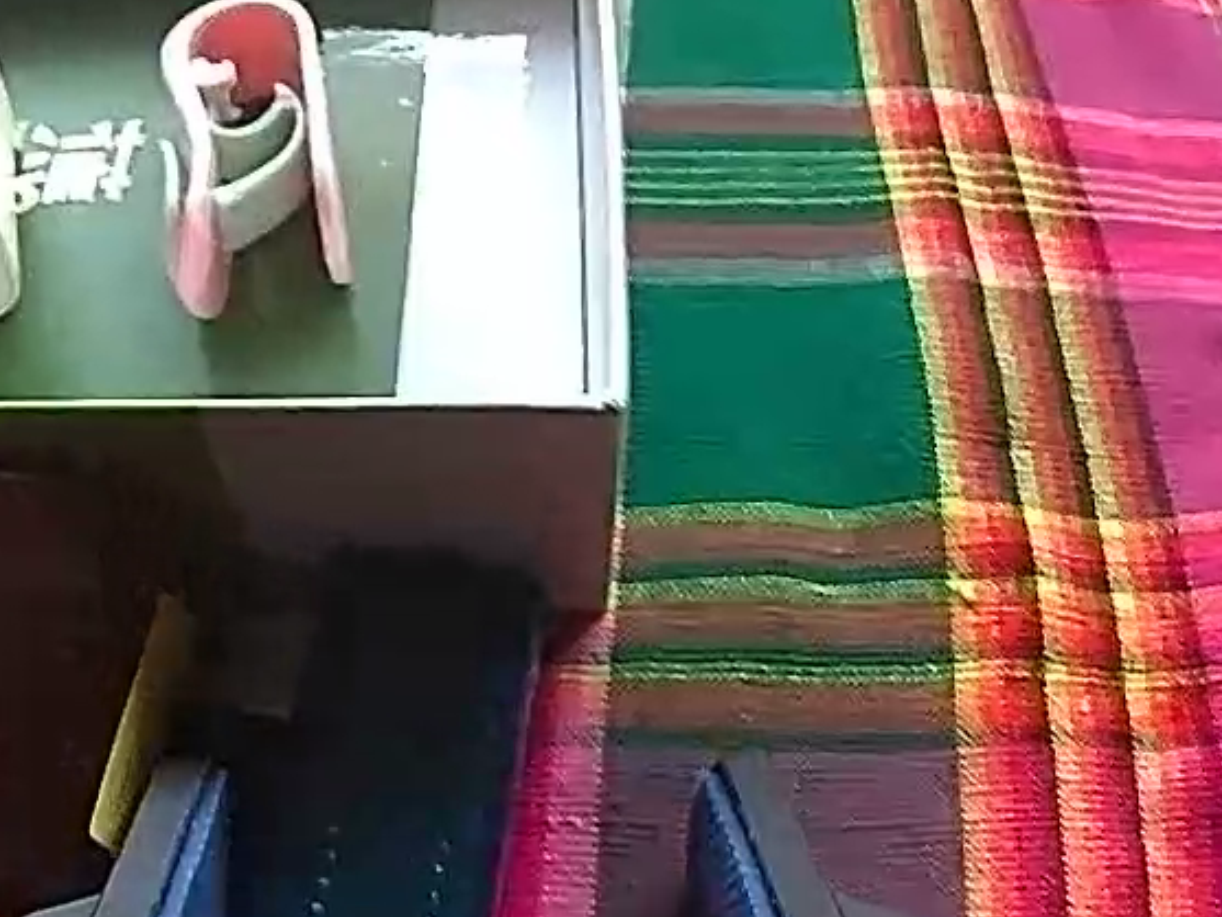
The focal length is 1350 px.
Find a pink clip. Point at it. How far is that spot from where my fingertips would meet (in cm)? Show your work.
Where the fingertips would meet: pixel (463, 831), depth ≈ 12.9 cm
Pink clip: pixel (246, 58), depth ≈ 18.0 cm
Forward = object depth − fingertip depth = 18.0 − 12.9 = 5.1 cm
Right of the fingertips ≈ -3.0 cm
Down from the fingertips ≈ -9.2 cm
Total distance = √(forward² + right² + down²) = √(5.1² + (-3.0)² + (-9.2)²) = 10.9 cm
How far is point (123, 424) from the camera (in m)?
0.119
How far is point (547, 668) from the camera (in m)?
0.139
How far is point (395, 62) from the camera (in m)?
0.199
